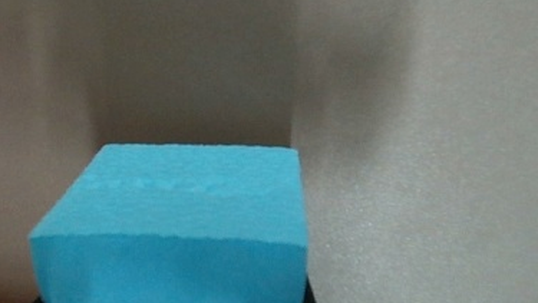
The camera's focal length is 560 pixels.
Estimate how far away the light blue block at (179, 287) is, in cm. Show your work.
Physical size: about 5.6 cm
Endpoints: (39, 287), (304, 287)
Size in pixels = 304 - 39 = 265 px
Distance = focal length * physical size / size in pixels = 560 * 5.6 / 265 = 11.8 cm
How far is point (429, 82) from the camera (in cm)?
16.9
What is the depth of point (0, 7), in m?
0.184
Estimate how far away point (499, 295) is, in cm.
18.3
